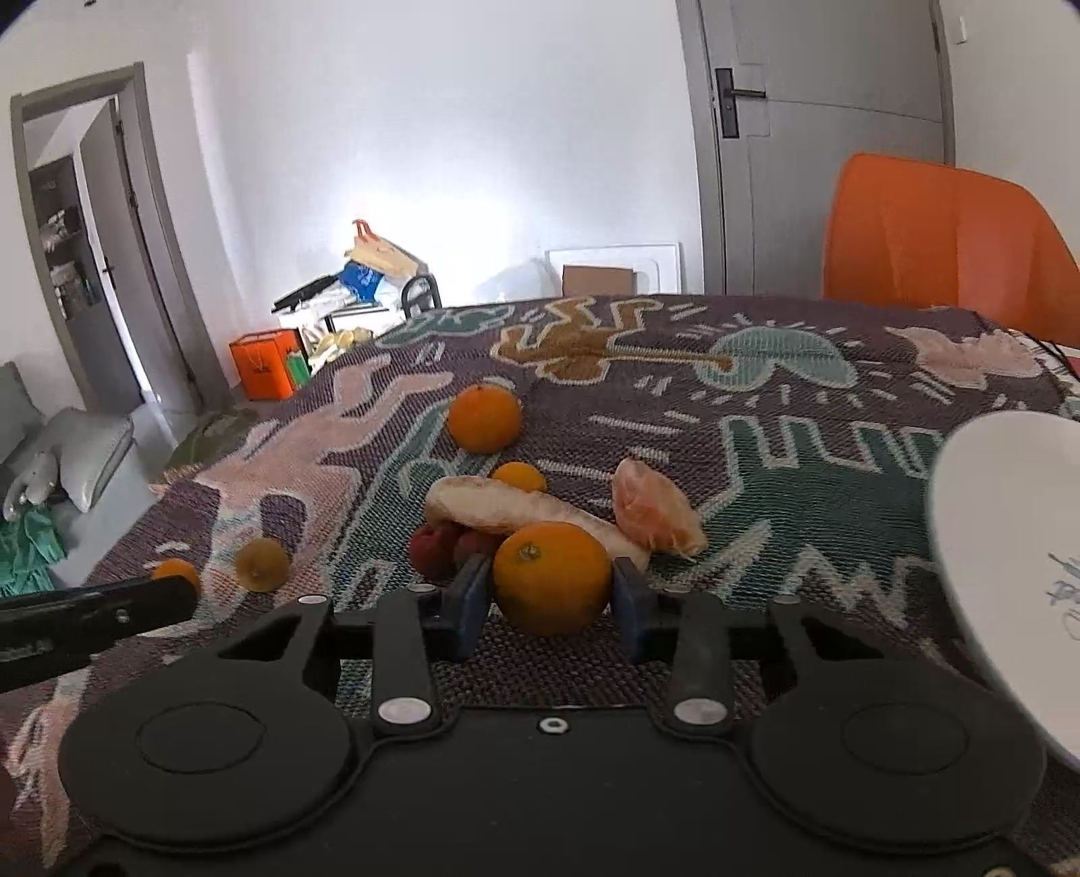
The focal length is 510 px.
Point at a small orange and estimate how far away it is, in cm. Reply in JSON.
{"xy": [553, 573], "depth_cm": 12.2}
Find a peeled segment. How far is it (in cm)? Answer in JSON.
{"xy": [654, 513], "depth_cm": 19.0}
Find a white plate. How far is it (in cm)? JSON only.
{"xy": [984, 516], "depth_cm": 15.7}
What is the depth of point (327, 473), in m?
0.28
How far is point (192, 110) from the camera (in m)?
1.60
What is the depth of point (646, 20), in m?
1.11
